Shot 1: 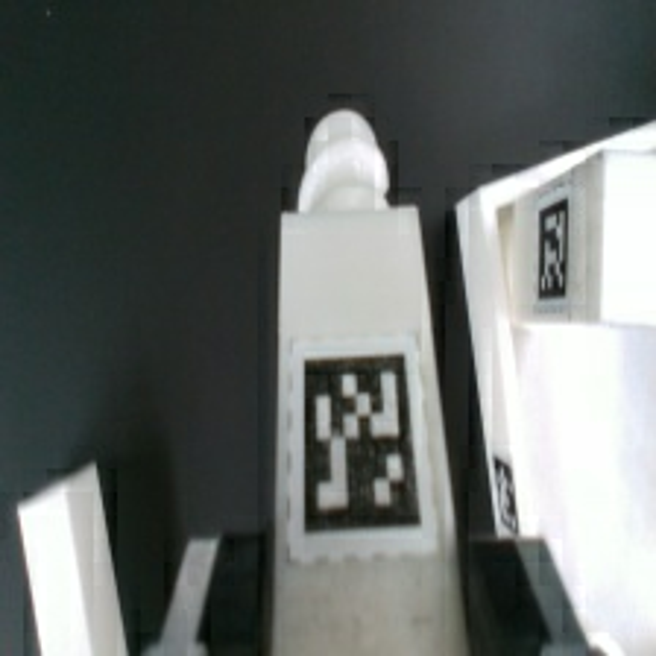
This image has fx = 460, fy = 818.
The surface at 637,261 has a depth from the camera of 15 cm.
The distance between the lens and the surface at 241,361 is 23 cm.
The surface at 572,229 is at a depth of 16 cm.
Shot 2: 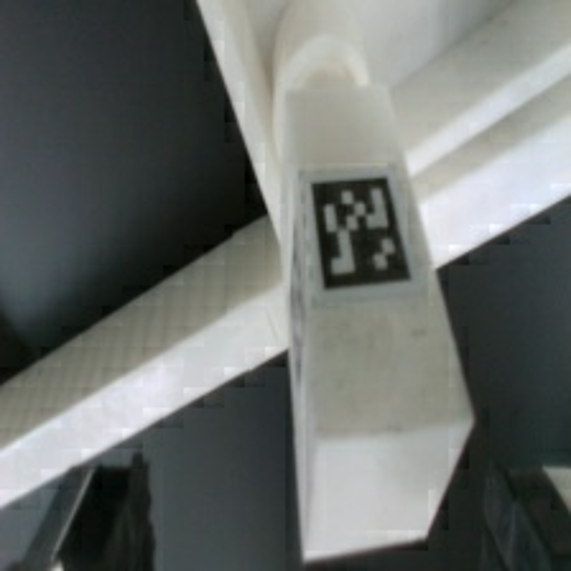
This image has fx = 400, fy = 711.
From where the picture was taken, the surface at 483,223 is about 15 cm away.
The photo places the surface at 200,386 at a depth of 18 cm.
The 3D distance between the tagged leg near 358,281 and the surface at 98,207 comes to 14 cm.
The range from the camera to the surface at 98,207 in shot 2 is 18 cm.
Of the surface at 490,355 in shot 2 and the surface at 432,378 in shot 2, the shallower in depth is the surface at 432,378 in shot 2.
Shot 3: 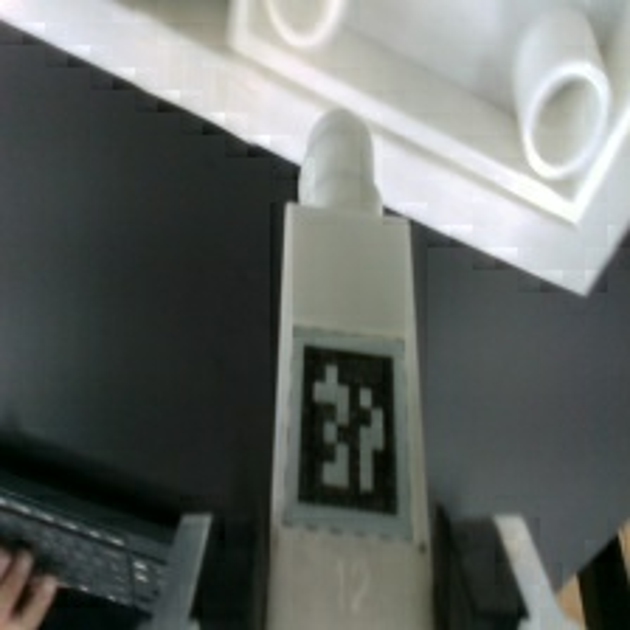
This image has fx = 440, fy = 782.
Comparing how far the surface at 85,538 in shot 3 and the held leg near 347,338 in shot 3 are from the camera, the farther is the surface at 85,538 in shot 3.
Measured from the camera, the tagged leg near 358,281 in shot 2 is 9 cm away.
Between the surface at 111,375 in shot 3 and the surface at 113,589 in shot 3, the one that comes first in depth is the surface at 111,375 in shot 3.
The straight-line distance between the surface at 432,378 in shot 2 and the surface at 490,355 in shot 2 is 17 cm.
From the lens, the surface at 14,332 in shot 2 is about 21 cm away.
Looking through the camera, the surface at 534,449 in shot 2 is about 26 cm away.
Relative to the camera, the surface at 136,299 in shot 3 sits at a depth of 31 cm.
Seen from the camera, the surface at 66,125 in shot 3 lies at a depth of 25 cm.
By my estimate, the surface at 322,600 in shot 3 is 7 cm from the camera.
